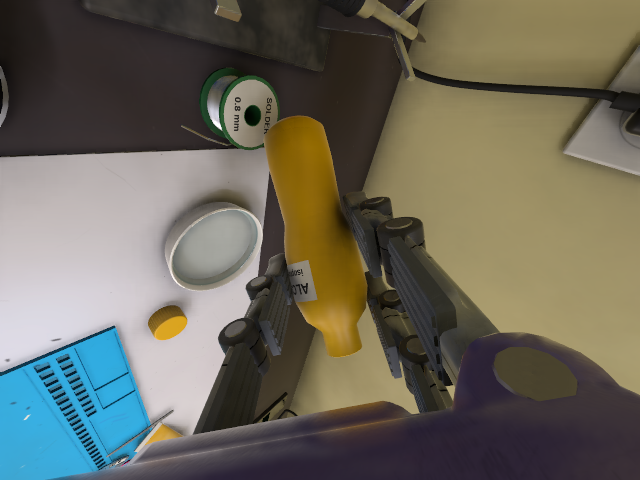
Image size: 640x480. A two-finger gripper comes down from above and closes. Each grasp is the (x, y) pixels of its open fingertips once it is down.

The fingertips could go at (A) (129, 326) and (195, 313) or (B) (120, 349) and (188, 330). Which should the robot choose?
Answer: A

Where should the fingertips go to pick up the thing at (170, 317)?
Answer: [[135, 337], [193, 303]]

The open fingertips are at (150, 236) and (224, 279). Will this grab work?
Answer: Yes

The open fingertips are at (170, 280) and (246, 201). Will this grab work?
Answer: Yes

